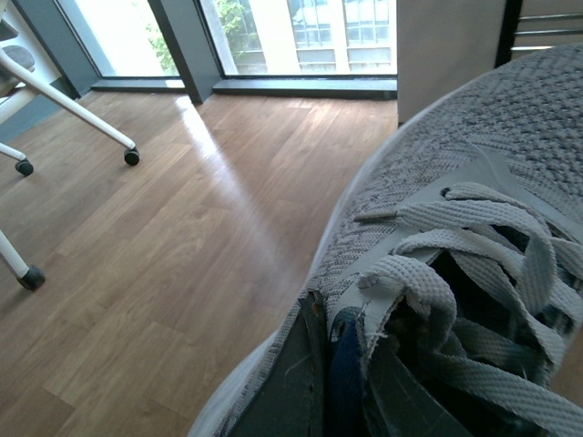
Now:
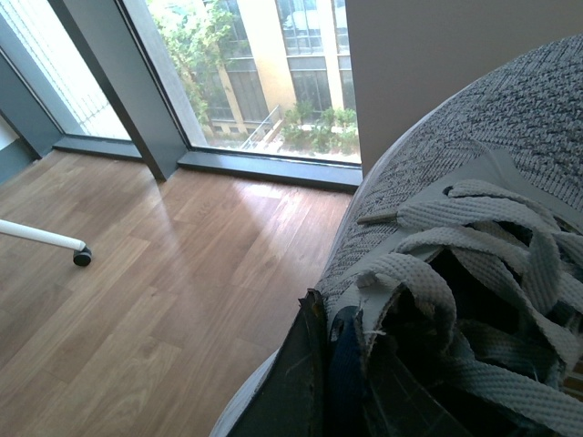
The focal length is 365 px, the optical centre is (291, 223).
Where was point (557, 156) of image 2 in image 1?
moved
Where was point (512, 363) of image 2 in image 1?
on the gripper
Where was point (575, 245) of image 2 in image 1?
on the gripper
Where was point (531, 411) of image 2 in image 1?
on the gripper
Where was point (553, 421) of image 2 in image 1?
on the gripper
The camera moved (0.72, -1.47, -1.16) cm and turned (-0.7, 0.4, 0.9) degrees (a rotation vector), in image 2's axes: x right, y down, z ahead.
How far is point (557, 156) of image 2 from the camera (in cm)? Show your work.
In image 1: it moved, so can't triangulate
Depth ≈ 10.1 cm
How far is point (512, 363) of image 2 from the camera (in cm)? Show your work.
In image 1: it moves with the camera, so can't triangulate
Depth ≈ 8.6 cm
